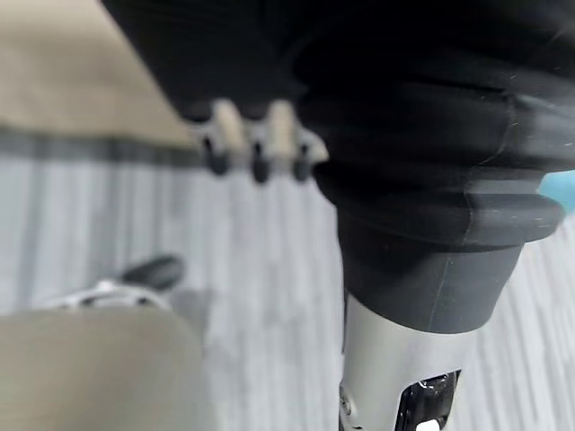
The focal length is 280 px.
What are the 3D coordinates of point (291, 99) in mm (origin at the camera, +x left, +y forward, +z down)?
(1, 89, -42)

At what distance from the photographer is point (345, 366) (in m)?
0.12

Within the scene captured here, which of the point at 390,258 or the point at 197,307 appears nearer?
the point at 390,258

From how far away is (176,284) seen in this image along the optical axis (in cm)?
62.0

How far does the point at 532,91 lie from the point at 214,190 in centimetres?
67.8

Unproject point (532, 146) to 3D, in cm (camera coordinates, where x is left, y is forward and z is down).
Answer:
(-5.6, 6.6, -2.0)

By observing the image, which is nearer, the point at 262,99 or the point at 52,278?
the point at 262,99

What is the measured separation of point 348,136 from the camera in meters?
0.08

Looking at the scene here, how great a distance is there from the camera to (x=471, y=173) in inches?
2.79

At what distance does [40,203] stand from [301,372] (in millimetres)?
675

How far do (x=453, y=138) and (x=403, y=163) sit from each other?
1.2cm

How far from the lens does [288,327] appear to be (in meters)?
0.69

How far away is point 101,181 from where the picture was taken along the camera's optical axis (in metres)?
0.62

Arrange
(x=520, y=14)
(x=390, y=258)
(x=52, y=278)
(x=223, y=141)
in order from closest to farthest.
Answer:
(x=520, y=14) → (x=390, y=258) → (x=223, y=141) → (x=52, y=278)

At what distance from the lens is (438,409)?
0.11 m

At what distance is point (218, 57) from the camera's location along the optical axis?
0.08 m

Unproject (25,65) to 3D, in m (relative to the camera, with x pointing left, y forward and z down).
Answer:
(0.385, 0.397, -0.238)

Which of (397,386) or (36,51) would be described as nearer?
(397,386)

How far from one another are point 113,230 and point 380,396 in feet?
2.15

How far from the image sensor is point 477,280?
3.37 inches

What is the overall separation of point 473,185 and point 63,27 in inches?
20.02

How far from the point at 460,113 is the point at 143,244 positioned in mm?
663

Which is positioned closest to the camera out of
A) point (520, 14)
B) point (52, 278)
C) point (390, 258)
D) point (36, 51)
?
point (520, 14)
